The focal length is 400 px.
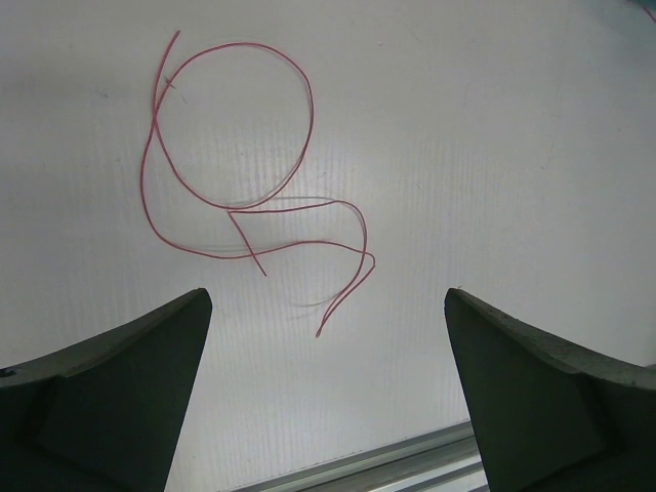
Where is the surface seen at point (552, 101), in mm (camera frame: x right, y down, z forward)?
(181, -122, 324)

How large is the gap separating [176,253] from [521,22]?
0.297 meters

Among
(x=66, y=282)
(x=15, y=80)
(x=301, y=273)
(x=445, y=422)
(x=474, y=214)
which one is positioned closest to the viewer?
(x=15, y=80)

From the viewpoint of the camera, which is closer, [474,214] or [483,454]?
[483,454]

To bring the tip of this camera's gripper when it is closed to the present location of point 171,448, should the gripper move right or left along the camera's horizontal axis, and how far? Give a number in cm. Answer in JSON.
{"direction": "left", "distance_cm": 4.4}

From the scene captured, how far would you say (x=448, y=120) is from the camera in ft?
0.954

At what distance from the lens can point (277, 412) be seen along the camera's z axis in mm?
287

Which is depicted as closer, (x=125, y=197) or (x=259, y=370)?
(x=125, y=197)

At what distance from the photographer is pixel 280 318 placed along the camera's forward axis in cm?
27.3

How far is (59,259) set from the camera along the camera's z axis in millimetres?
217

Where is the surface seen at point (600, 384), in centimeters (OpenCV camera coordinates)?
(4.4, 2.2, 6.5)

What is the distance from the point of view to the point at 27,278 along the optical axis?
213mm

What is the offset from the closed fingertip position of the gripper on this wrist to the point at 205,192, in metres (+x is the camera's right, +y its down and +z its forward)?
(-0.072, -0.053, 0.089)

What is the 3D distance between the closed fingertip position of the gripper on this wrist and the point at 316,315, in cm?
13.6

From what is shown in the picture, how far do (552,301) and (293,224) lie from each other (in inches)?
10.42

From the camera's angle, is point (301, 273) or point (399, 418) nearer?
point (301, 273)

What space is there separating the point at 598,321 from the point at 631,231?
0.314 ft

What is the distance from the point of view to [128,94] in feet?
0.700

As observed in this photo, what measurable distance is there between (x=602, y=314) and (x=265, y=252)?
1.166ft

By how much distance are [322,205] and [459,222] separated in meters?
0.116

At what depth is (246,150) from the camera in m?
0.242

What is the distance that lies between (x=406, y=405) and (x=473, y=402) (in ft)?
0.738

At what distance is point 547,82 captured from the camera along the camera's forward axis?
319 millimetres

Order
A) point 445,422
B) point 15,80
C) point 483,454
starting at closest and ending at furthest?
1. point 483,454
2. point 15,80
3. point 445,422

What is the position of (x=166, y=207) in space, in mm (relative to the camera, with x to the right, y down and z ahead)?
(-95, -26, 232)

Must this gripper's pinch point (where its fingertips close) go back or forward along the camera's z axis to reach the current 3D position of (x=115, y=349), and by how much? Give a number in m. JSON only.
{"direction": "back", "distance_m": 0.060}

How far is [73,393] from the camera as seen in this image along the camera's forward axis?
7.2 cm
